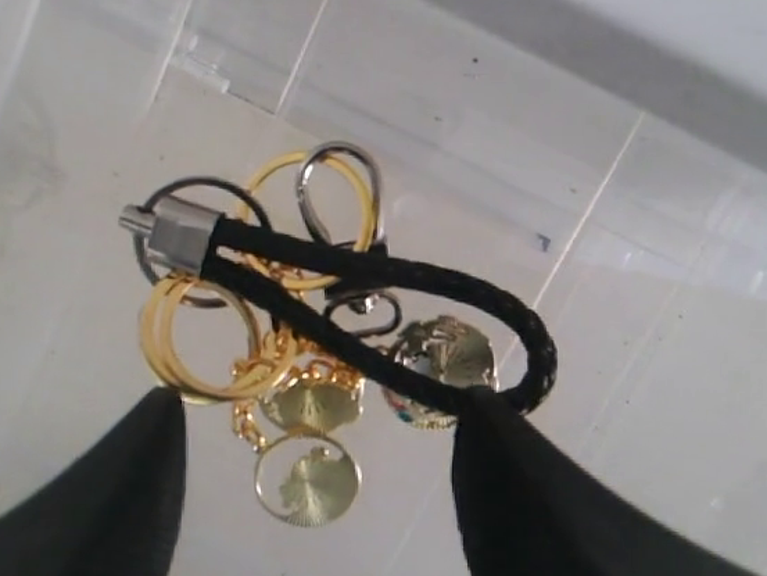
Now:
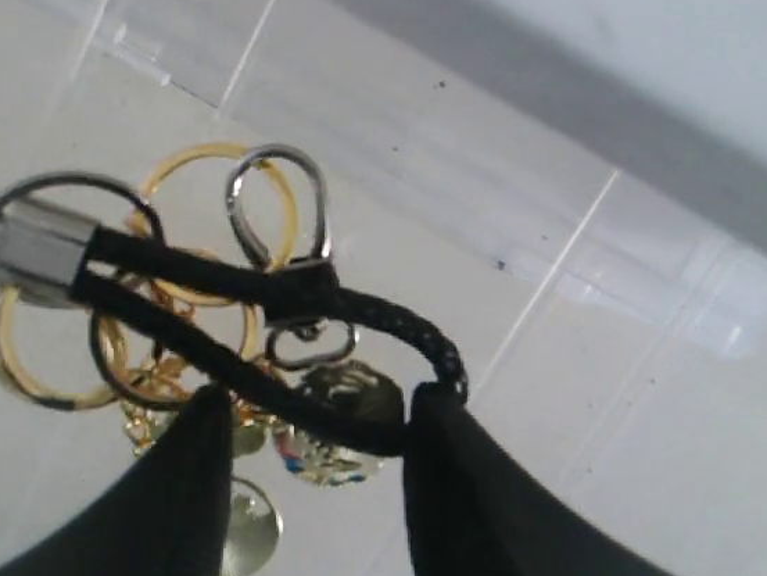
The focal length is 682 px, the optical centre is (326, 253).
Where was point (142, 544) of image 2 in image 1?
on the gripper
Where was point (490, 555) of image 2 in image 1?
on the gripper
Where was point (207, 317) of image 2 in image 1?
hidden
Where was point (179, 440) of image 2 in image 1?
on the gripper
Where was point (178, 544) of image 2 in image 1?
on the gripper
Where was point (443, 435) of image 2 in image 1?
on the gripper
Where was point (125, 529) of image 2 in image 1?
on the gripper
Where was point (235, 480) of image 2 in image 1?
on the gripper
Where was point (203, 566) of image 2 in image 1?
on the gripper
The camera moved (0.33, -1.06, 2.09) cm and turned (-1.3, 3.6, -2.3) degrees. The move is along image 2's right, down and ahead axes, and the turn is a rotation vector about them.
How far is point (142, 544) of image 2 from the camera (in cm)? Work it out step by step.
Same point in image 1: it moves with the camera, so can't triangulate
Depth by eye ~ 7.1 cm
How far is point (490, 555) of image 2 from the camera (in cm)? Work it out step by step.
Same point in image 1: it moves with the camera, so can't triangulate
Depth by eye ~ 7.0 cm
